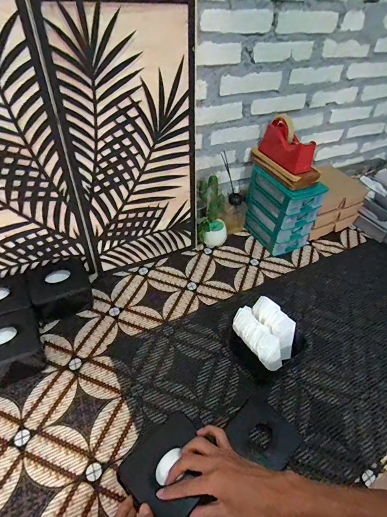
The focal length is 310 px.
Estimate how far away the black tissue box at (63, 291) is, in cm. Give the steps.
Opposite edges: (30, 301), (90, 281)
Physical size ≈ 15.3 cm
Apparent size = √((90 − 30)² + (301 − 281)²) = 63 px
Distance = focal length × physical size ÷ apparent size = 310 × 15.3 ÷ 63 = 75.3 cm
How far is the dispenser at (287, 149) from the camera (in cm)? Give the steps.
Opposite edges: (264, 134), (311, 167)
Physical size ≈ 15.9 cm
Apparent size = √((311 − 264)² + (167 − 134)²) = 57 px
Distance = focal length × physical size ÷ apparent size = 310 × 15.9 ÷ 57 = 86.5 cm
